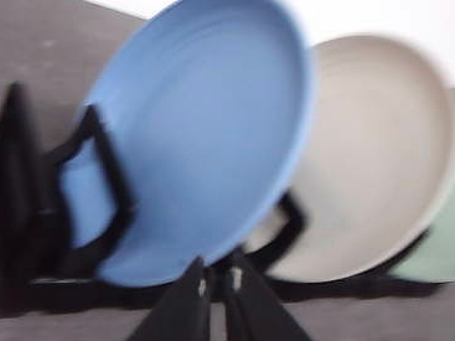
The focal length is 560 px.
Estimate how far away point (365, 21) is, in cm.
89.5
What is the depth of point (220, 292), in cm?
10.8
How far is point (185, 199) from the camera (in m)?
0.353
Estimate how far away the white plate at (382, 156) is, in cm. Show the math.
Actual size: about 18.3 cm
Edge pixels: (351, 274), (400, 41)
Apparent size = sqrt((400 - 351)^2 + (274 - 41)^2) = 238 px
Depth = focal length * actual size / apparent size = 560 * 18.3 / 238 = 43.1 cm
